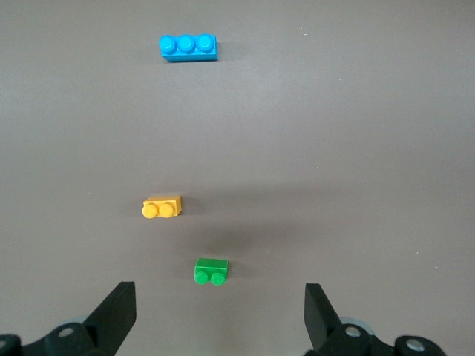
Does the blue three-stud brick seen at x=182, y=48 appear on the right-hand side relative to the gripper?
Nope.
Does the whole yellow block seen at x=157, y=207 appear on the right-hand side relative to the gripper?
Nope.
Does the green brick seen at x=210, y=270 appear on the right-hand side relative to the gripper?
Nope.
From the gripper's perspective, how far above or below its aim is the blue three-stud brick seen at x=182, y=48?
258 millimeters up.
Please estimate how far the green brick seen at x=210, y=270 lies ahead of the gripper tips along its pointing axis.
387 millimeters.
How much further along its pointing direction must the tool tip go to reach the level of the whole yellow block seen at x=157, y=207?
367 millimeters.
